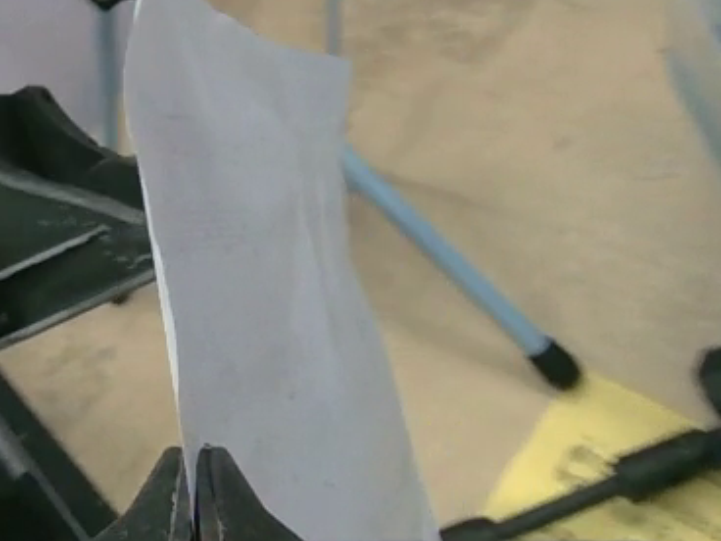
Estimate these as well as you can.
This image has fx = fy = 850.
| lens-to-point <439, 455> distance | 500 mm. |
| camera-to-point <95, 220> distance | 287 mm. |
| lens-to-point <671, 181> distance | 508 mm. |
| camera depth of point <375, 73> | 667 mm. |
